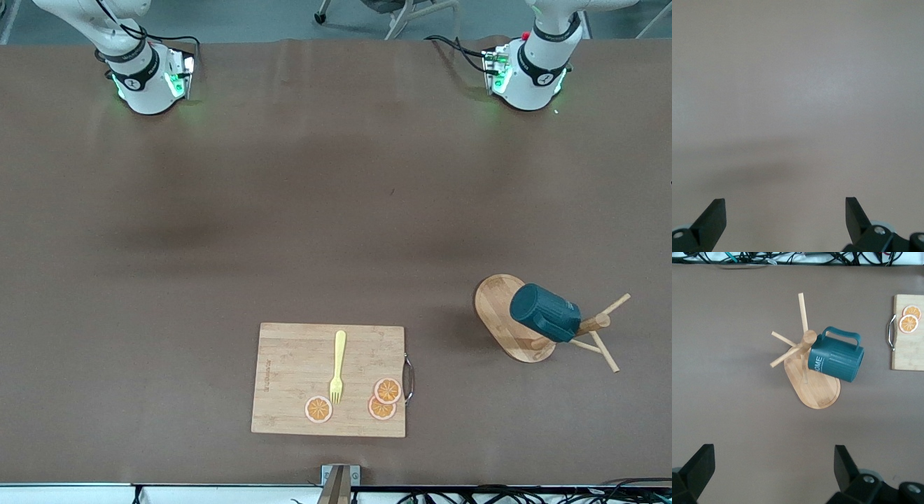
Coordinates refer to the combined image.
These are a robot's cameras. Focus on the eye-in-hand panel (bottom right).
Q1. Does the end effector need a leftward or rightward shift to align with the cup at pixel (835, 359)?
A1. Right

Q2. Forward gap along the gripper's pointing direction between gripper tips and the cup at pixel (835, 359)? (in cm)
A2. 24.2 cm

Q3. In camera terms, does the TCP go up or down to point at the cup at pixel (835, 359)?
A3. Up

